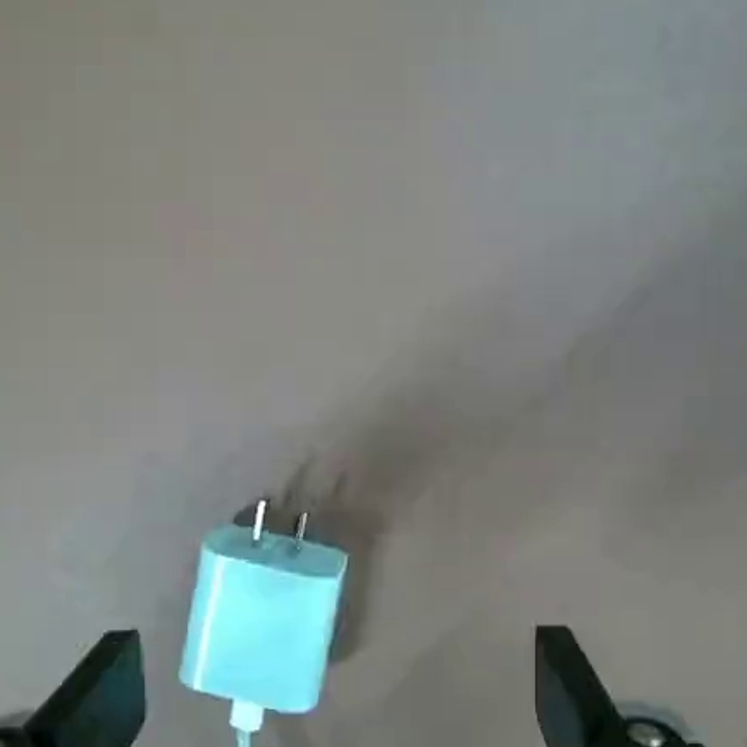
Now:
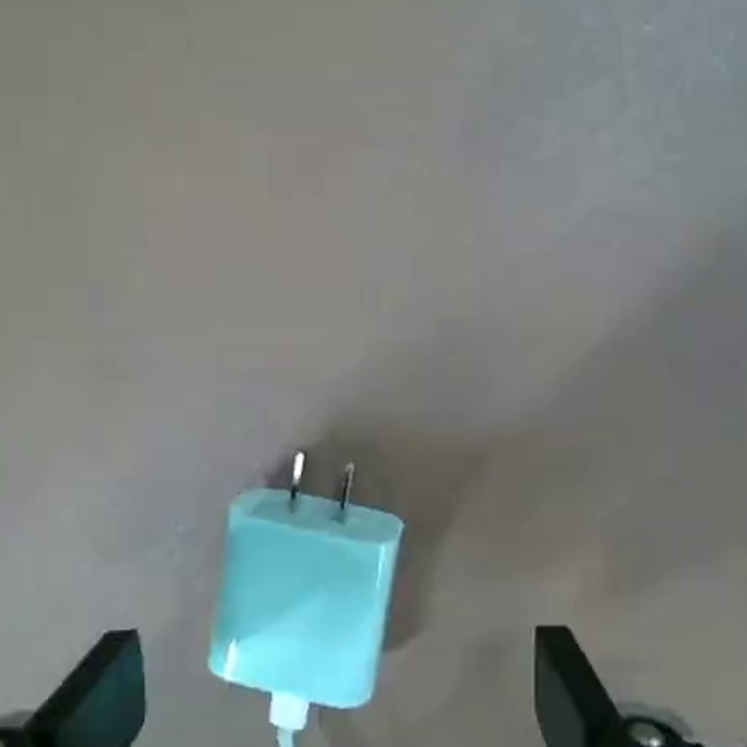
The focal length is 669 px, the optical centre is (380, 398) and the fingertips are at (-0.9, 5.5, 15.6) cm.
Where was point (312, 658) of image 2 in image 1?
[268, 673]
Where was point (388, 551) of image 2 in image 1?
[334, 585]
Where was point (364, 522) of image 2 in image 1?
[314, 558]
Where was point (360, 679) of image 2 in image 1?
[308, 689]
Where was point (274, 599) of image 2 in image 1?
[236, 624]
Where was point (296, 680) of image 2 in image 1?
[254, 690]
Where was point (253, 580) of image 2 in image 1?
[220, 607]
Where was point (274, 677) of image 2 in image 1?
[236, 687]
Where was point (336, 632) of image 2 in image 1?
[288, 652]
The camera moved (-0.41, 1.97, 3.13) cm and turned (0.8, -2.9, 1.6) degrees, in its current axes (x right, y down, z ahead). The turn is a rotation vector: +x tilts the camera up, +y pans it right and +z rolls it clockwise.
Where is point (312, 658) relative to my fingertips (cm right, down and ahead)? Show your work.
In image 1: (268, 673)
Lens distortion: small
With the camera's turn undone = (268, 673) rotated by (-0.8, 2.9, -1.6) degrees = (310, 685)
Shift in y = 685 − 658 = 27 px
Pixels from centre = 685 − 398 = 287 px
Depth = (focal length × move down − pixels from centre × move ahead) / shift = (669 × 1.97 − 287 × 3.13) / 27 = (1317.93 − 898.31) / 27 = 419.62 / 27 = 15.5 cm
Right of the camera = (x − centre x) × depth / focal length = (312 − 380) × 15.5 / 669 = -1.6 cm
Down from the camera = (y − centre y) × depth / focal length = (658 − 398) × 15.5 / 669 = 6.0 cm
From the fingertips = (right, down, depth) − fingertips = (-1.6, 6.0, 15.5) − (-0.9, 5.5, 15.6) = (-0.7, 0.5, -0.1) cm
Would the fingertips close on that exact spot? yes
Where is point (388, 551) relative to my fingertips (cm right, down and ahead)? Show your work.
In image 1: (334, 585)
Lens distortion: small
With the camera's turn undone = (334, 585) rotated by (-0.8, 2.9, -1.6) degrees = (373, 595)
Shift in y = 595 − 551 = 44 px
Pixels from centre = 595 − 398 = 197 px
Depth = (focal length × move down − pixels from centre × move ahead) / shift = (669 × 1.97 − 197 × 3.13) / 44 = (1317.93 − 616.61) / 44 = 701.32 / 44 = 15.9 cm
Right of the camera = (x − centre x) × depth / focal length = (388 − 380) × 15.9 / 669 = 0.2 cm
Down from the camera = (y − centre y) × depth / focal length = (551 − 398) × 15.9 / 669 = 3.6 cm
From the fingertips = (right, down, depth) − fingertips = (0.2, 3.6, 15.9) − (-0.9, 5.5, 15.6) = (1.1, -1.9, 0.3) cm
Would the fingertips close on that exact spot? maybe
